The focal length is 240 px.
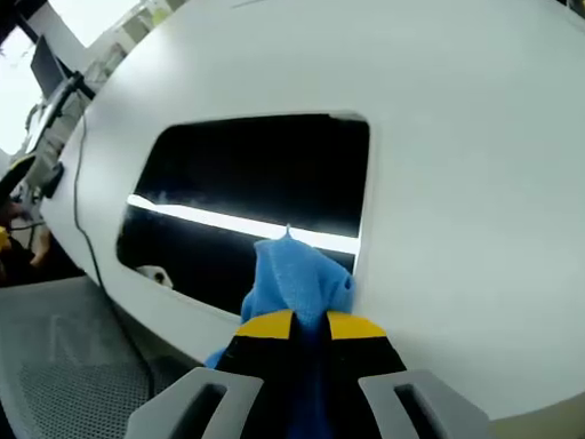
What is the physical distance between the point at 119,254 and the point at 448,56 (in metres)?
0.393

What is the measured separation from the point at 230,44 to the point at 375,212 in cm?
32.5

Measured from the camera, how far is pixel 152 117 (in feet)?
0.875

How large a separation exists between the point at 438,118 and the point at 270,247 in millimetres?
157

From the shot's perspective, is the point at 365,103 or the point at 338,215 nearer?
the point at 338,215

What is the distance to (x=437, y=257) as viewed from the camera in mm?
123

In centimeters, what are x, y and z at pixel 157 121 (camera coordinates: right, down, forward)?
(-17.5, -12.2, 25.6)

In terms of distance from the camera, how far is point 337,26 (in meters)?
0.227

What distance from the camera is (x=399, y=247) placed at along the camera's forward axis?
0.132 m

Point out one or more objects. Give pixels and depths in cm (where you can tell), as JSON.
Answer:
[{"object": "mirror", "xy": [251, 193]}, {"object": "grey mesh chair", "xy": [69, 382]}, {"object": "white table", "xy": [469, 153], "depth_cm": 13.5}, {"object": "blue cleaning cloth", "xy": [295, 281], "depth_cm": 11.0}]

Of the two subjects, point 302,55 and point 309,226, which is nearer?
point 309,226

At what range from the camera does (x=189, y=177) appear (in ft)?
0.641

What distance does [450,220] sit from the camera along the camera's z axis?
0.127 meters

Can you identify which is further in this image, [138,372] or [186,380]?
[138,372]

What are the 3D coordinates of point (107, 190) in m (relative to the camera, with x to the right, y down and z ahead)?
(-0.241, -0.034, 0.246)

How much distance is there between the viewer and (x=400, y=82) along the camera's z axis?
171 millimetres

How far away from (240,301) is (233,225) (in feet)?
0.171

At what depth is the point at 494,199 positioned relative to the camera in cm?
12.0
